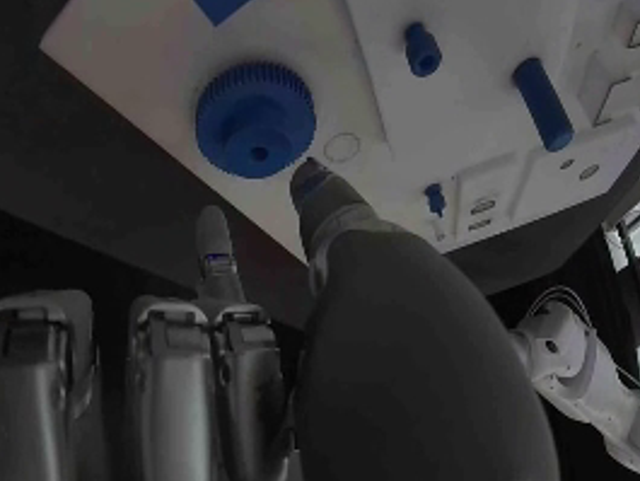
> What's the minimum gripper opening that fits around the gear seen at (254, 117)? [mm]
roughly 57 millimetres
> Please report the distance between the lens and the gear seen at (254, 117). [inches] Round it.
roughly 5 inches
